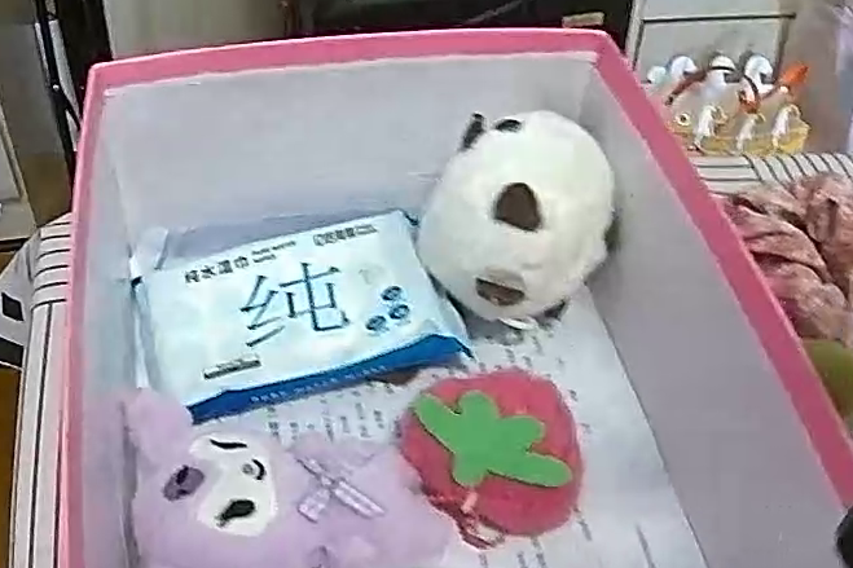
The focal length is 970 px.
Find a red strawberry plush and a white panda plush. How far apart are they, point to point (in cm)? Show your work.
Red strawberry plush: pixel (495, 452), depth ~ 32.2 cm
White panda plush: pixel (520, 225), depth ~ 34.1 cm
Gap across the image ~ 8.0 cm
Depth gap = 34.1 - 32.2 = 1.9 cm
Straight-line distance = sqrt(gap across the image**2 + depth gap**2) = sqrt(8.0**2 + 1.9**2) = 8.2 cm
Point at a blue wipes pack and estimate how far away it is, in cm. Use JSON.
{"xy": [288, 309], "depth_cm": 37.8}
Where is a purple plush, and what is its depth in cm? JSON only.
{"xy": [249, 510], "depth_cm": 29.5}
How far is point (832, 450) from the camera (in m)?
0.251
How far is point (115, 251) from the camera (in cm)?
35.1
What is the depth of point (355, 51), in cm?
35.0
